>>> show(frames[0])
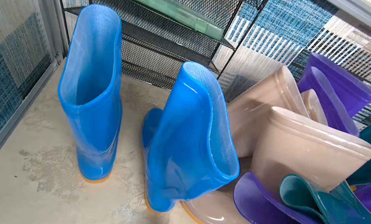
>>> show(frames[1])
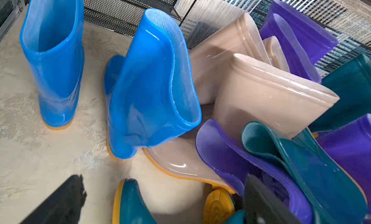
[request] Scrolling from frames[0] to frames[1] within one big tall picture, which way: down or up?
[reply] down
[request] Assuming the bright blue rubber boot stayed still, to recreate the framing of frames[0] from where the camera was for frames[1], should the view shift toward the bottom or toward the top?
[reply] toward the top
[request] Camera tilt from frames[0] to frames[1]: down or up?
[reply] down
